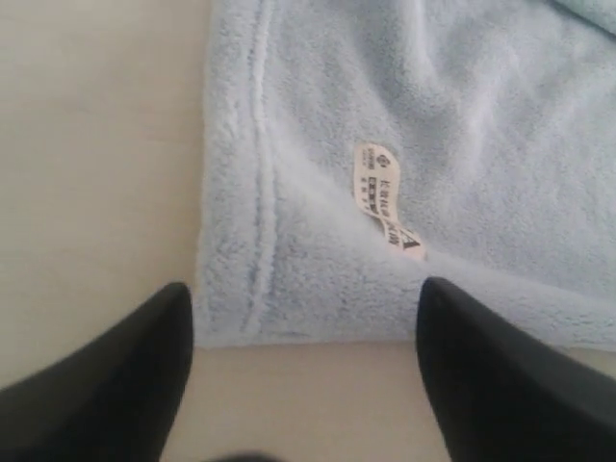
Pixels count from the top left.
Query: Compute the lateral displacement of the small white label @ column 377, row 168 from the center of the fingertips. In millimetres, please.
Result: 28 millimetres to the right
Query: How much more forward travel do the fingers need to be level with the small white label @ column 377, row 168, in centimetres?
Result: around 9.0 centimetres
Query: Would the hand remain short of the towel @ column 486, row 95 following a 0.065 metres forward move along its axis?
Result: yes
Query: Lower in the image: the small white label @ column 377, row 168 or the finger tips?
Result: the finger tips
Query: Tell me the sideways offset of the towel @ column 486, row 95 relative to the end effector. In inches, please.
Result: 3.3 inches to the right
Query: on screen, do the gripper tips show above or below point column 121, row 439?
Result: above
